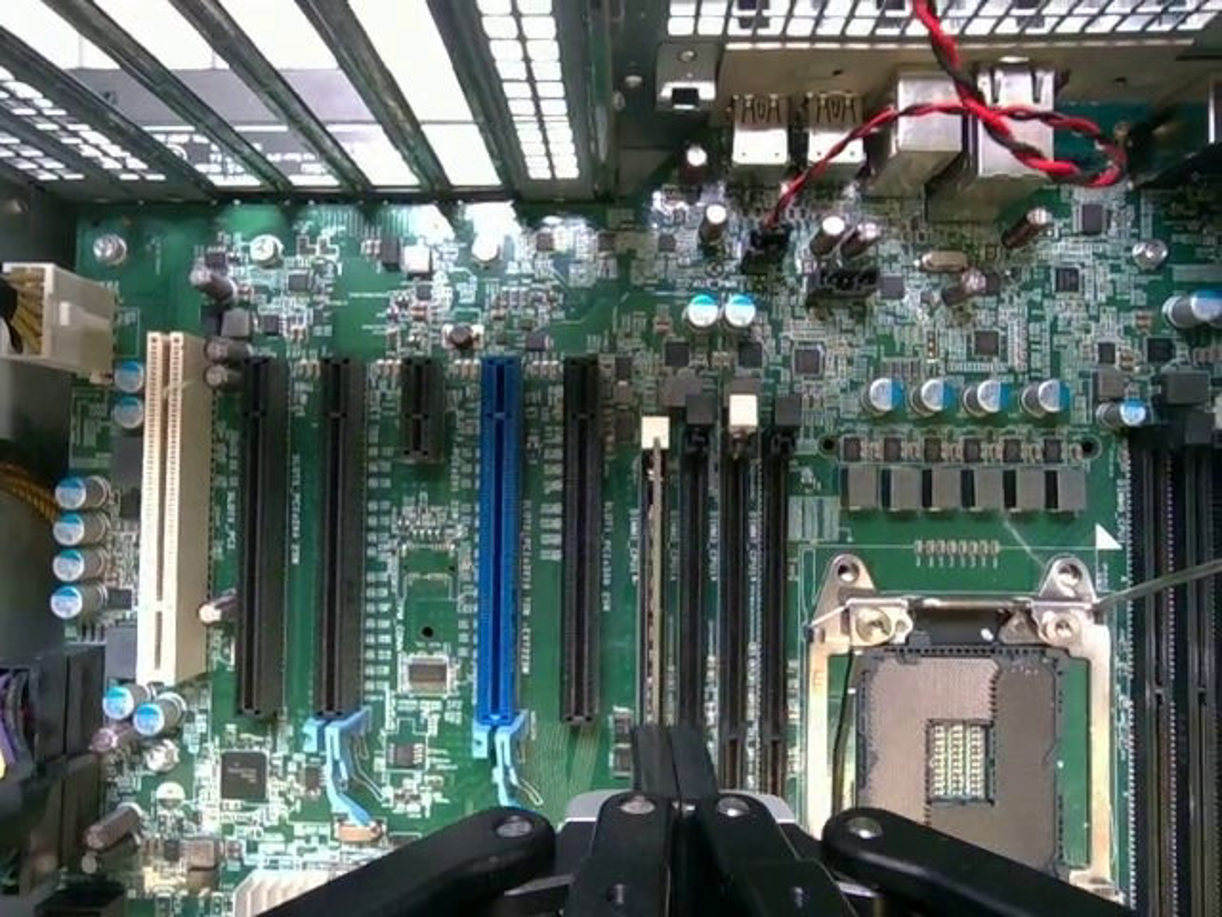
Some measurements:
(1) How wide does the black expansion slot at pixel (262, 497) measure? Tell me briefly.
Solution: The breadth of the black expansion slot at pixel (262, 497) is about 11 mm.
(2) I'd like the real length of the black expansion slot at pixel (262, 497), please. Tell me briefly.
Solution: Measured along its longest side, the black expansion slot at pixel (262, 497) is about 89 mm.
